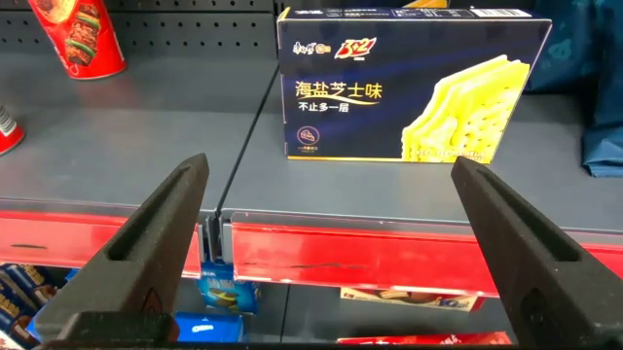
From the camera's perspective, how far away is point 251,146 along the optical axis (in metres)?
0.28

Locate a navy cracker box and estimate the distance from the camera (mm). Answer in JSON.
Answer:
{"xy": [404, 83], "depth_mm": 216}

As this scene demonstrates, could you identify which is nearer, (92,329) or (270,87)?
(92,329)

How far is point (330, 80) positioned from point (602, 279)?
0.18 metres

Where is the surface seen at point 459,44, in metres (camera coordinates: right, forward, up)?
(0.094, 0.198, 0.081)

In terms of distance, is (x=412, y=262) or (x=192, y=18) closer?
(x=412, y=262)

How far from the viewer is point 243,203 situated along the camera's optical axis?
22.4cm

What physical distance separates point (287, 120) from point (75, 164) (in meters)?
0.18

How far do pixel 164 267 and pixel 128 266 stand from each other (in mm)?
12

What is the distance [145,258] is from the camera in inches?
2.95

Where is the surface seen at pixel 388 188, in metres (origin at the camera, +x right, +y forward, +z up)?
(0.058, 0.234, -0.011)

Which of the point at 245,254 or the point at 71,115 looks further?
the point at 71,115

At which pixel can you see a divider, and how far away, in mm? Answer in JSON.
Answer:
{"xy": [250, 135], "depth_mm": 295}

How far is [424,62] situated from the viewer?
20.7 centimetres

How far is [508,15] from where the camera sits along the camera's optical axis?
19.5 centimetres

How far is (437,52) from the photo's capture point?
20.2 centimetres

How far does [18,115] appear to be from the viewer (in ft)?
1.06

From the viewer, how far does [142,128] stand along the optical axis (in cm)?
30.4

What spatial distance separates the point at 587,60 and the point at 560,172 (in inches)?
5.66
